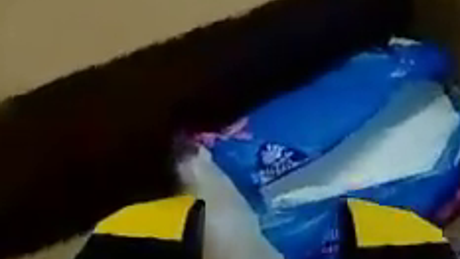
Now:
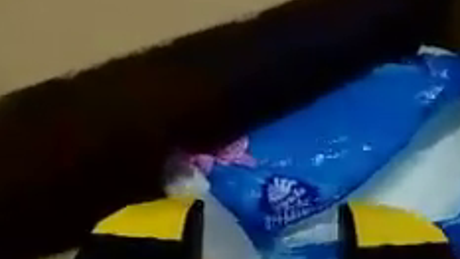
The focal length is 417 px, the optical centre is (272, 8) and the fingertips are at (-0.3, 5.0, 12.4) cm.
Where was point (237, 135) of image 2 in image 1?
[236, 117]
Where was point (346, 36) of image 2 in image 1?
[324, 29]
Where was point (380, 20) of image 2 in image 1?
[353, 15]
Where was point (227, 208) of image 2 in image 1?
[226, 173]
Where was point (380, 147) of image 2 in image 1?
[357, 116]
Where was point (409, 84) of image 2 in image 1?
[382, 68]
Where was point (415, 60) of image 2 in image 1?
[386, 50]
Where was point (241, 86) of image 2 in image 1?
[238, 70]
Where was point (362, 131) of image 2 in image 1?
[342, 107]
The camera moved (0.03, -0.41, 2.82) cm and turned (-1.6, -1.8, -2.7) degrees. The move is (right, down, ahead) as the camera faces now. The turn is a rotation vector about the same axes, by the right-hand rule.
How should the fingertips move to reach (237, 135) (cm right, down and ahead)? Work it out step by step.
In image 1: (236, 117)
Lens distortion: small
Without the rotation = (236, 117) rotated by (1.6, 1.8, 2.7) degrees = (245, 103)
Parallax in y = 103 − 135 = -32 px
Pixels from centre = 103 − 8 = 95 px
Depth = (focal length × move down − pixels from centre × move ahead) ÷ parallax = (417 × (-0.41) − 95 × 2.82) ÷ (-32) = (-170.97 − 267.9) ÷ (-32) = -438.87 ÷ (-32) = 13.7 cm
Right of the camera = (x − centre x) × depth ÷ focal length = (237 − 272) × 13.7 ÷ 417 = -1.1 cm
Down from the camera = (y − centre y) × depth ÷ focal length = (135 − 8) × 13.7 ÷ 417 = 4.2 cm
Offset = (right, down, depth) − fingertips = (-1.1, 4.2, 13.7) − (-0.3, 5.0, 12.4) = (-0.8, -0.8, 1.3) cm
Between the fingers? maybe
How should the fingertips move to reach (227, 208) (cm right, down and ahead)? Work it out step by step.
In image 1: (226, 173)
Lens distortion: too large to triangulate
Depth by eye ≈ 11.8 cm
Right of the camera ≈ -1.4 cm
Down from the camera ≈ 6.2 cm
Offset = (right, down, depth) − fingertips = (-1.4, 6.2, 11.8) − (-0.3, 5.0, 12.4) = (-1.1, 1.2, -0.6) cm
Between the fingers? maybe
